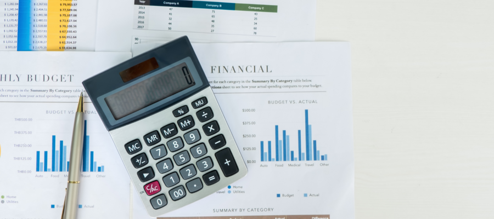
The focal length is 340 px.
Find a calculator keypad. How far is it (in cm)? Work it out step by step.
Location: (181, 155)
Edges: (133, 181), (228, 128)
Span in pixels = √((228 − 133)² + (181 − 128)²) = 109 px
True span ≈ 9.8 cm
Depth = focal length × true span / span in pixels = 340 × 9.8 / 109 = 30.6 cm
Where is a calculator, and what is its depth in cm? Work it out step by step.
Location: (166, 126)
Edges: (133, 57), (202, 197)
Span in pixels = √((202 − 133)² + (197 − 57)²) = 156 px
True span ≈ 14.1 cm
Depth = focal length × true span / span in pixels = 340 × 14.1 / 156 = 30.7 cm
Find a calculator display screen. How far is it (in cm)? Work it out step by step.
Location: (150, 91)
Edges: (109, 108), (189, 73)
Span in pixels = √((189 − 109)² + (108 − 73)²) = 87 px
True span ≈ 7.9 cm
Depth = focal length × true span / span in pixels = 340 × 7.9 / 87 = 30.9 cm
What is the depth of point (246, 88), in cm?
33.8
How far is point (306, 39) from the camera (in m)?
0.340
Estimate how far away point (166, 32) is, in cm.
33.8
